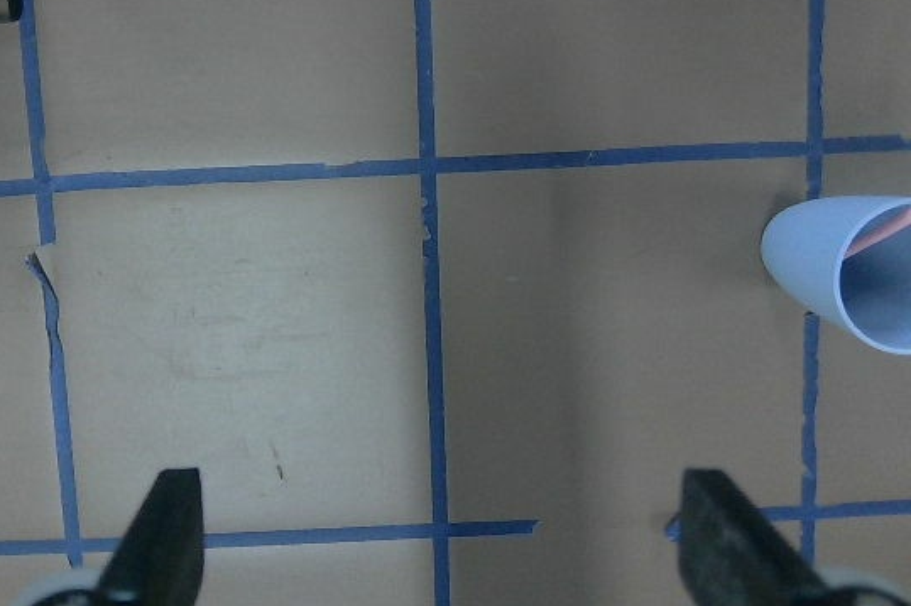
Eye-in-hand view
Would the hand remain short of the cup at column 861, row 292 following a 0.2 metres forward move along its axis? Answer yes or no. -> yes
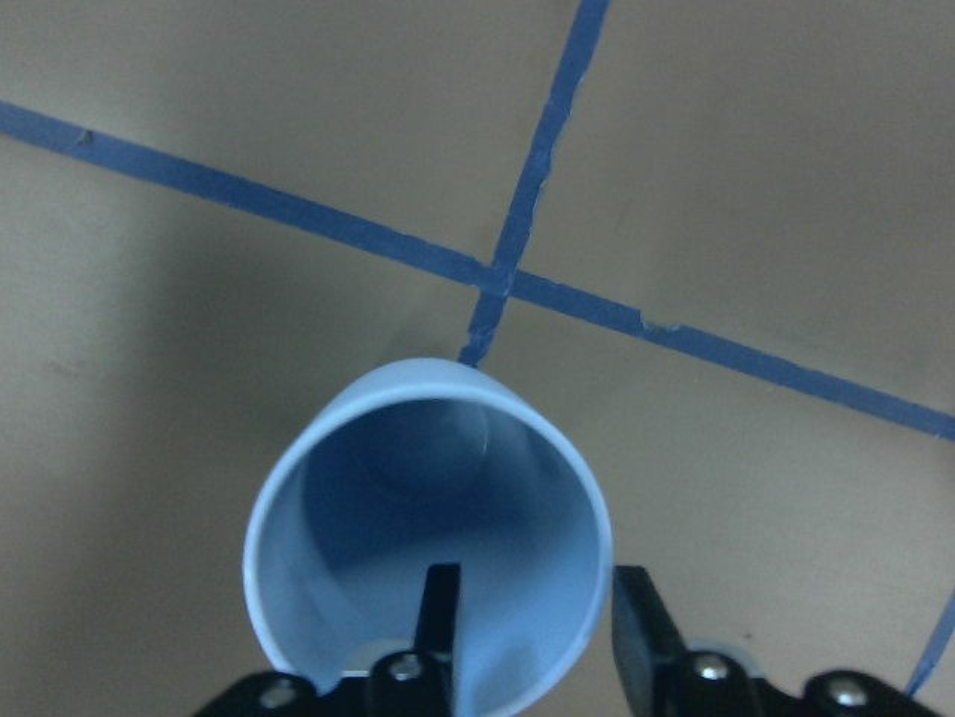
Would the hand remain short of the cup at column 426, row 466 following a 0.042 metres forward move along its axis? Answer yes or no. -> yes
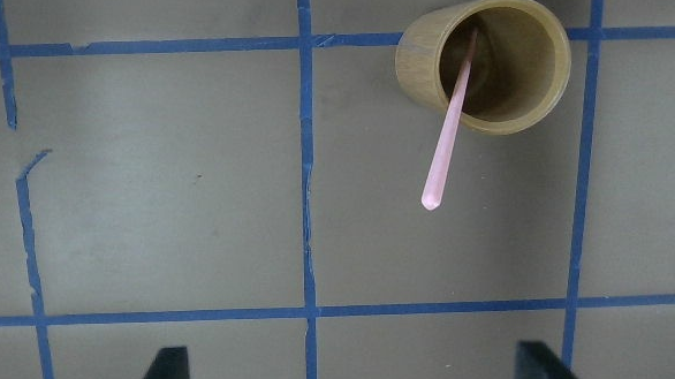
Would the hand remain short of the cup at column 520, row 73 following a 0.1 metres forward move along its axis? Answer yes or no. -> yes
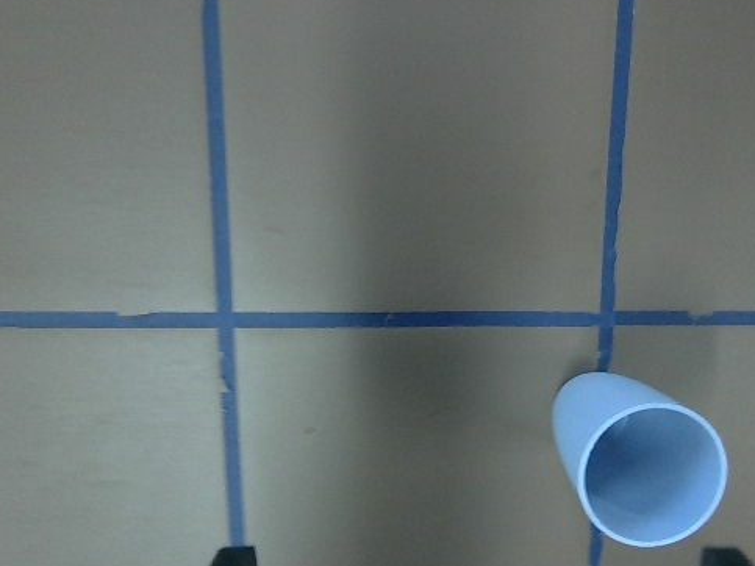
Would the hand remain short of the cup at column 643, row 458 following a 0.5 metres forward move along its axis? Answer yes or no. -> no
